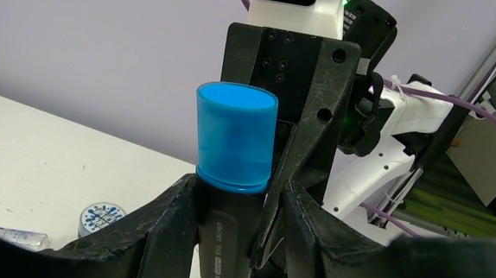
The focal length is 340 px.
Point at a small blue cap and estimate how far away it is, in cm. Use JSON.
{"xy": [235, 112], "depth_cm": 10.5}
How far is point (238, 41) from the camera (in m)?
0.191
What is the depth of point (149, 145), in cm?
80.0
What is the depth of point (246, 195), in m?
0.124
